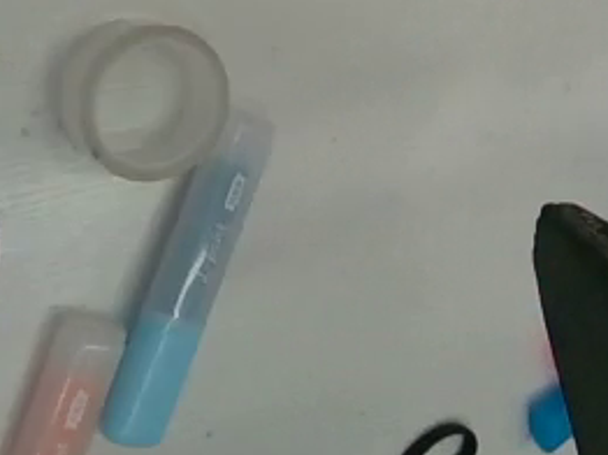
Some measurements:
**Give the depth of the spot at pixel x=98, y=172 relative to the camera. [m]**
0.29

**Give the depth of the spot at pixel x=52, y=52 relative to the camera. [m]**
0.27

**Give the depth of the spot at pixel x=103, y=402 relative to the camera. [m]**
0.30

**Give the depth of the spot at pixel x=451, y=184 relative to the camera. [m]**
0.39

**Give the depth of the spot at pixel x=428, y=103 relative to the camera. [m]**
0.37

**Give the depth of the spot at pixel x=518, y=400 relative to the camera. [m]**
0.46

